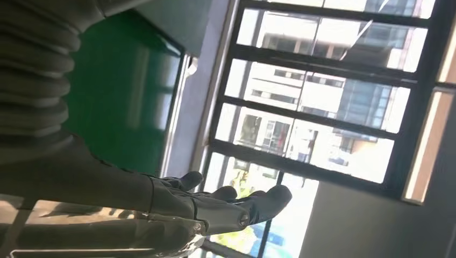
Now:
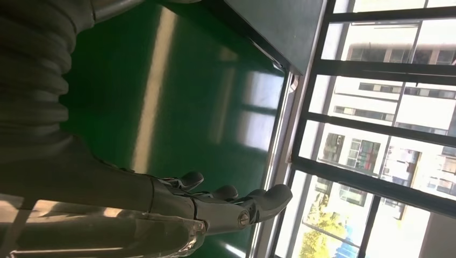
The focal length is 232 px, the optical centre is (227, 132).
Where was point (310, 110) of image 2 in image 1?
[226, 94]
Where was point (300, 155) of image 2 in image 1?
[216, 137]
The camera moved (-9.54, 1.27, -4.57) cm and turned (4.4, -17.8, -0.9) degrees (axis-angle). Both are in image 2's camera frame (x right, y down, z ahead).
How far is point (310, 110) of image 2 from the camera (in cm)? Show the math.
Match in image 1: (226, 94)
Lens distortion: small
With the camera's turn undone = (226, 94) rotated by (-4.4, 17.8, 0.9) degrees = (301, 111)
Parallax in x = 301 - 310 = -9 px, too small to triangulate
Estimated depth ~ 238.9 cm
